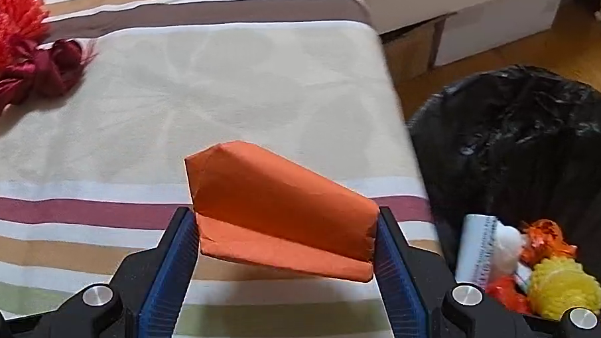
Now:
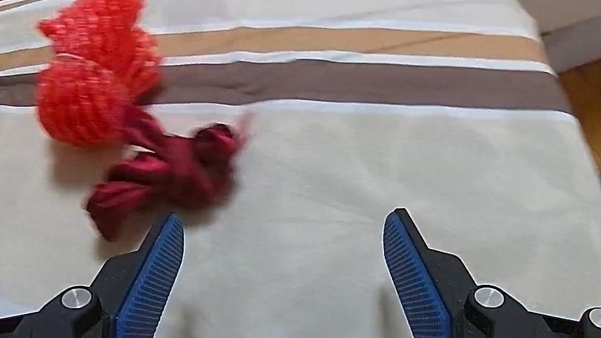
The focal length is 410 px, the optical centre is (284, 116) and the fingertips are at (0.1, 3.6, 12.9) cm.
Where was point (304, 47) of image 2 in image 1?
out of view
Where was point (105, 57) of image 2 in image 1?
[5, 6]
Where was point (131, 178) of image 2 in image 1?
[12, 76]
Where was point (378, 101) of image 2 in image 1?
[193, 23]
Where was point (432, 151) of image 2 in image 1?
[225, 50]
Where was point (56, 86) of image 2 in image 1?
out of view
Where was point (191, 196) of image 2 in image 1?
[49, 85]
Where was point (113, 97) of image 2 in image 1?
[8, 31]
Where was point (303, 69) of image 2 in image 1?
[144, 10]
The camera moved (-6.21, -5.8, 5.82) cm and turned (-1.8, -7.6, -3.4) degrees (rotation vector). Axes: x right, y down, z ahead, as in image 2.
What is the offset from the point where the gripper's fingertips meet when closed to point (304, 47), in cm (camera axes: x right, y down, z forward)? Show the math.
Match in image 1: out of view, so can't triangulate
Estimated depth ≈ 21.2 cm
Right of the camera = (x − centre x) × depth / focal length = (304 − 284) × 21.2 / 410 = 1.0 cm
Down from the camera = (y − centre y) × depth / focal length = (47 − 116) × 21.2 / 410 = -3.6 cm
From the fingertips = (right, down, depth) − fingertips = (1.0, -3.6, 21.2) − (0.1, 3.6, 12.9) = (0.9, -7.2, 8.3) cm
Between the fingers? no
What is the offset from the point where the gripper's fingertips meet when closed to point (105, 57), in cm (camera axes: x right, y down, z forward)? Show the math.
Match in image 1: (5, 6)
Lens distortion: too large to triangulate
Estimated depth ≈ 16.0 cm
Right of the camera ≈ -7.6 cm
Down from the camera ≈ -2.5 cm
From the fingertips = (right, down, depth) − fingertips = (-7.6, -2.5, 16.0) − (0.1, 3.6, 12.9) = (-7.7, -6.1, 3.1) cm
Between the fingers? no
